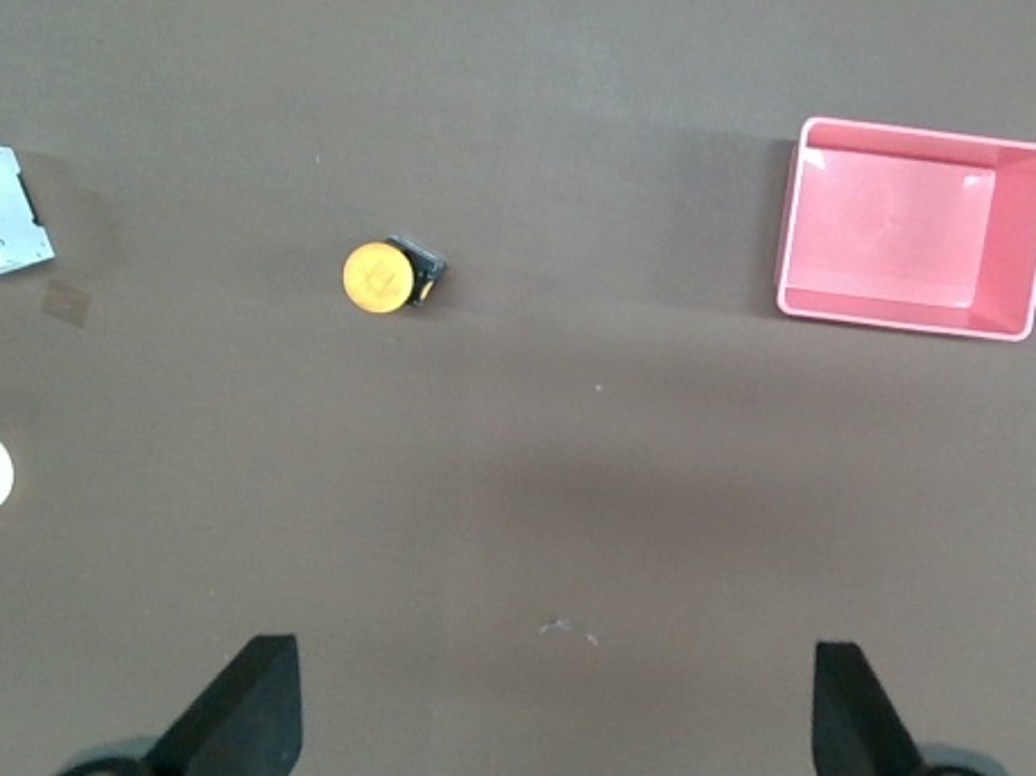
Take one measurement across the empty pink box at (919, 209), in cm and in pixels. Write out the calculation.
Real size ≈ 11.4 cm
Endpoints: (904, 329), (929, 132)
Size in the image = √((929 - 904)² + (329 - 132)²) = 199 px
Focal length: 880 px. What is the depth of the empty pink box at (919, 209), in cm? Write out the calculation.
Depth = focal length × real size / size in the image = 880 × 11.4 / 199 = 50.4 cm
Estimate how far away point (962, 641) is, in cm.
59.2
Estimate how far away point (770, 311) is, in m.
0.560
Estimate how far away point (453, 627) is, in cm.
59.9
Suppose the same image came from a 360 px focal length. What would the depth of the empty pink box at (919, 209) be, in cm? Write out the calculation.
Depth = focal length × real size / size in the image = 360 × 11.4 / 199 = 20.6 cm
